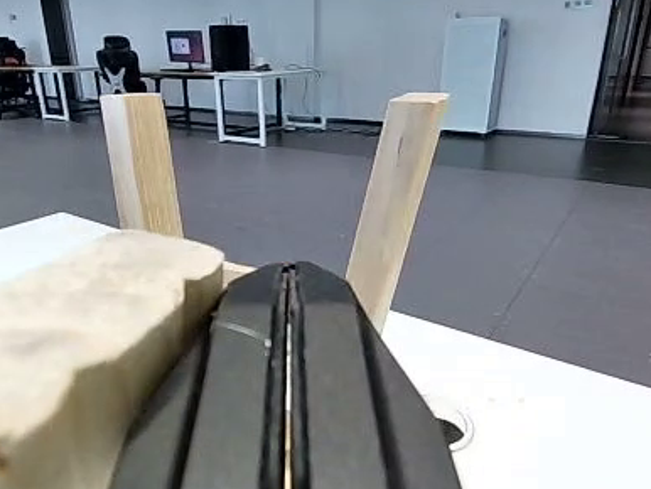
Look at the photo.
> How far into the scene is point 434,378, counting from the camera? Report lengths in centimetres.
Point 434,378 sits about 41.1 centimetres away.
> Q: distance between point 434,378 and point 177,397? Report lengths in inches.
That's roughly 14.6 inches.
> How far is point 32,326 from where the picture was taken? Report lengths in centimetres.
Maybe 6.9 centimetres.
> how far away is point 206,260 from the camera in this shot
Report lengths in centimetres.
It's 8.1 centimetres away.
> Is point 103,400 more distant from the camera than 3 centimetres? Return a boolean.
True
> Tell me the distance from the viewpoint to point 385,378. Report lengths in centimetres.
Close to 6.8 centimetres.
